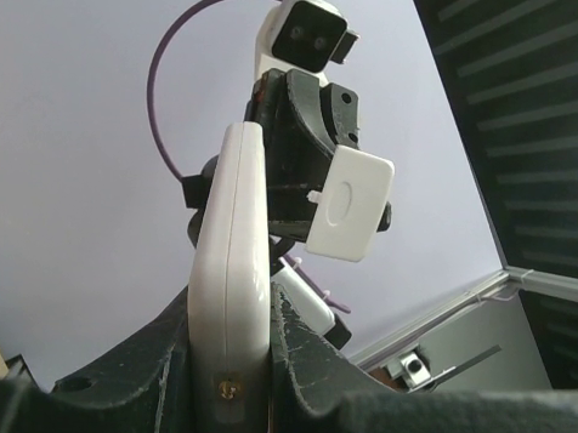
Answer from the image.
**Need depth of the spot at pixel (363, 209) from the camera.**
Approximately 21.5cm.

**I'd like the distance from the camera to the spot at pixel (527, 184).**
Approximately 255.8cm.

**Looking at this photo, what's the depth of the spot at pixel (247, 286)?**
Approximately 9.4cm.

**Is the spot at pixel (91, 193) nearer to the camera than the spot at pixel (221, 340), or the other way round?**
The spot at pixel (221, 340).

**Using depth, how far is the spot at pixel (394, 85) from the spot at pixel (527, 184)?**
Approximately 195.1cm.

